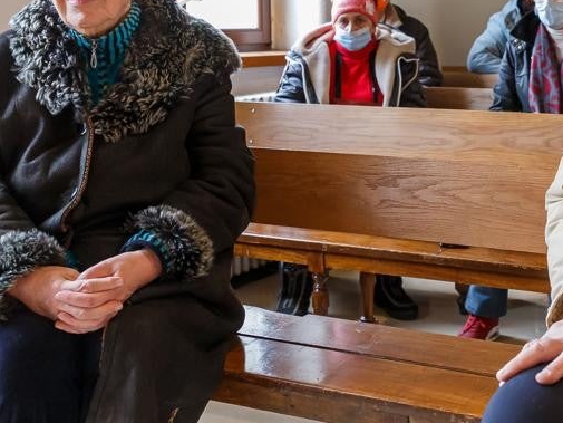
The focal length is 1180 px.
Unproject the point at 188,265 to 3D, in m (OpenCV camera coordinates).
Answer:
(-0.16, 0.09, 2.10)

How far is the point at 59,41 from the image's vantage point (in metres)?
2.19

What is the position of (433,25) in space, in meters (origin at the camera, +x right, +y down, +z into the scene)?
(0.86, -1.06, 6.62)

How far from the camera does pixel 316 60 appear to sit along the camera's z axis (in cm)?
416

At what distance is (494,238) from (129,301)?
78 cm

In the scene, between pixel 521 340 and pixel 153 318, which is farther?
pixel 521 340

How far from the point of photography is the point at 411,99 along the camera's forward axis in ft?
13.7

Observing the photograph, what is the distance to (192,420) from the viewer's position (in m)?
2.08

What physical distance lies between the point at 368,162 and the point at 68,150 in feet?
2.19

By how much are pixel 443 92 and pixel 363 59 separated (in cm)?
51

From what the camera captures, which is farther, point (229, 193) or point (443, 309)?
point (443, 309)

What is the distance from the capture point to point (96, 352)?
6.76 feet

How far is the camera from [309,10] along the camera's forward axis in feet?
18.0

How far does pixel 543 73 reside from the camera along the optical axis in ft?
13.1

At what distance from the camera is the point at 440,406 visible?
1.89 metres

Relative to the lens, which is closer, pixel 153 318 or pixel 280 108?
pixel 153 318

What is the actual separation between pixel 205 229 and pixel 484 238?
61 centimetres

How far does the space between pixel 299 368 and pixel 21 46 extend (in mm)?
781

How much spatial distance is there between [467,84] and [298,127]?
2.39m

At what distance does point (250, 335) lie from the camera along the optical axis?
2333 mm

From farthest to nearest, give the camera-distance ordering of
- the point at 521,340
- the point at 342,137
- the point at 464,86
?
the point at 464,86 > the point at 521,340 > the point at 342,137

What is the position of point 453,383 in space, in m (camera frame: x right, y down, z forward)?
(0.29, 0.29, 1.99)

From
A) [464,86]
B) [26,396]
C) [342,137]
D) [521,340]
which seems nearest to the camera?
[26,396]
